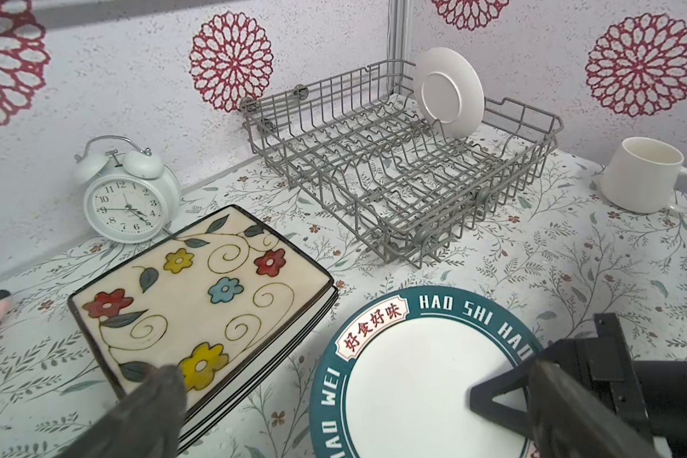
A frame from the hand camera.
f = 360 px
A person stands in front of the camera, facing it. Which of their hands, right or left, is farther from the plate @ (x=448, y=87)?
Right.
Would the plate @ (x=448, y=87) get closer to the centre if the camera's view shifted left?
No.
